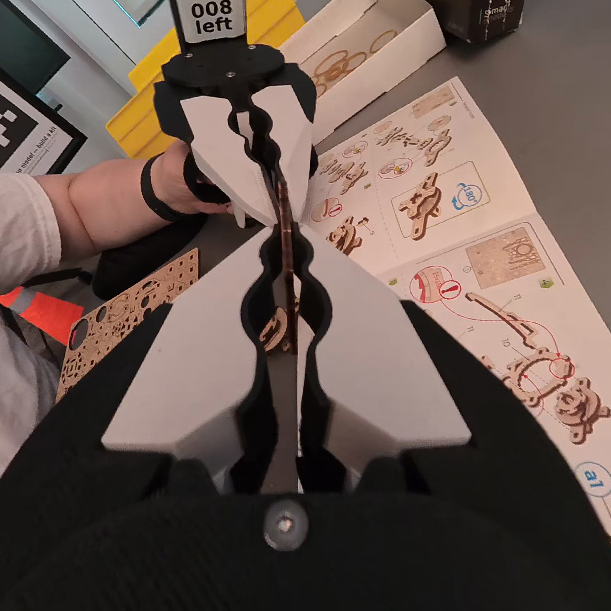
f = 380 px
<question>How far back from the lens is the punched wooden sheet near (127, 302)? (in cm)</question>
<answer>About 33.7 cm.</answer>
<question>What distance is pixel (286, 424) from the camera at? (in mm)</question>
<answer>About 215 mm.</answer>
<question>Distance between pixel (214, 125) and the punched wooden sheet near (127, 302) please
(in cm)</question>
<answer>About 21.3 cm.</answer>
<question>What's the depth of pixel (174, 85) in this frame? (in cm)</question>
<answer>About 20.4 cm.</answer>
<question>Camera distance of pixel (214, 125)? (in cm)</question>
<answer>About 17.9 cm.</answer>
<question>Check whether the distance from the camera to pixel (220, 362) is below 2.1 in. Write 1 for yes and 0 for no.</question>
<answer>0</answer>
